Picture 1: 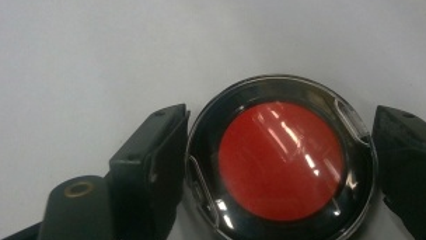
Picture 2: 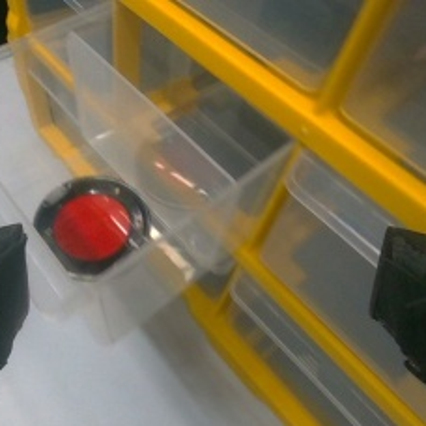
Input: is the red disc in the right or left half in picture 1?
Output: right
